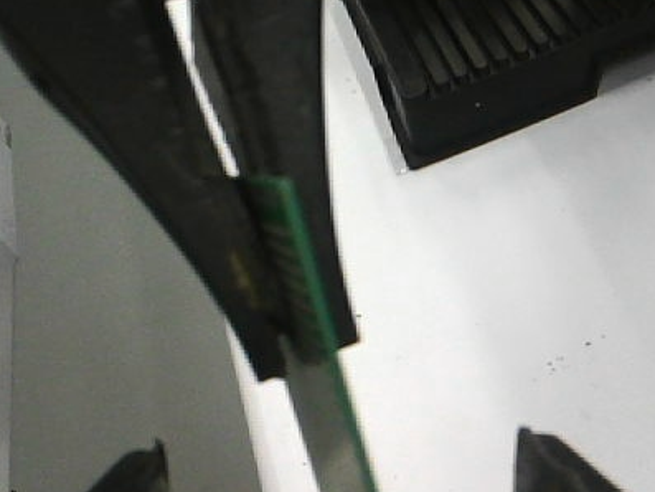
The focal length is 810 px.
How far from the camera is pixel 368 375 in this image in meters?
0.336

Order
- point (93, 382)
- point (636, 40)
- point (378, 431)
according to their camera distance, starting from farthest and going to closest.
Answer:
point (93, 382) > point (636, 40) > point (378, 431)

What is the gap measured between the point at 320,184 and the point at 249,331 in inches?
0.96

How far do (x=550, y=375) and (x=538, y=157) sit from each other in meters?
0.108

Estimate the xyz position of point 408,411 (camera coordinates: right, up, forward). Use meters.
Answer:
(0.032, -0.066, 0.323)

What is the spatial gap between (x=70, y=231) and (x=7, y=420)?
3.459ft

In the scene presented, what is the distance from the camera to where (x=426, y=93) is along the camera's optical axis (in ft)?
1.196

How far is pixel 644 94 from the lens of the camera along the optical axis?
37.6 cm

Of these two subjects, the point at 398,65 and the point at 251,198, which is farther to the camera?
the point at 398,65

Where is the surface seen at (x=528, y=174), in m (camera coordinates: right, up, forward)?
(0.091, 0.032, 0.371)

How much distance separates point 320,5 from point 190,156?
2.9 cm

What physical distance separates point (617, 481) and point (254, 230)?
0.221 m

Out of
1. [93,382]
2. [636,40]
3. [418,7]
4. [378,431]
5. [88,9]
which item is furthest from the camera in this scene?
[93,382]

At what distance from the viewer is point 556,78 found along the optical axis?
375 mm

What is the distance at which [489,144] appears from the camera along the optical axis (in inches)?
15.18

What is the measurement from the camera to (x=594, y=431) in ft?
0.981

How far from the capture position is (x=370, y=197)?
387 millimetres

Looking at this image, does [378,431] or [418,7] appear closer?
[378,431]

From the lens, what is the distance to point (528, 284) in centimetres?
34.0

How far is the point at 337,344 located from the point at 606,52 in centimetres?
29.4

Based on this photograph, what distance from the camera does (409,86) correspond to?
369 mm

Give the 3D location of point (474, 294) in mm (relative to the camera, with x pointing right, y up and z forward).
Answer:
(62, -21, 344)

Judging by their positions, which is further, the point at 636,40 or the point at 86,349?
the point at 86,349
